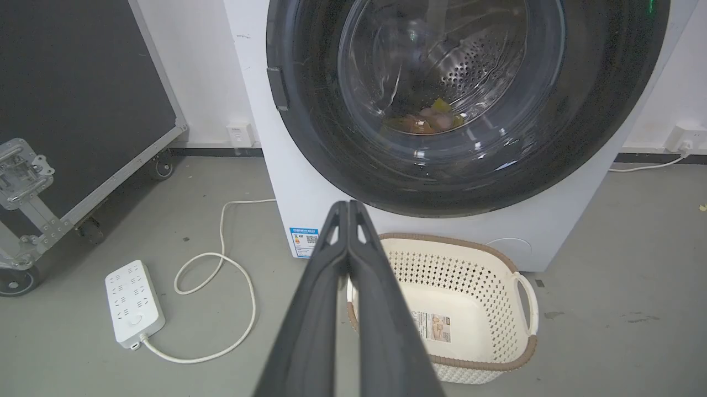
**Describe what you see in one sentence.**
A gripper points down toward a cream-coloured basket in front of a white front-loading washing machine, with a white power strip and its cable on the grey floor to the left.

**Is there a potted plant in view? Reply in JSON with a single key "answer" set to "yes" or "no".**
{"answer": "no"}

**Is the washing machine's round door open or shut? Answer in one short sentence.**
The washing machine's door is shut.

**What's the camera's distance to the spot at [528, 277]? [cm]**
65.5

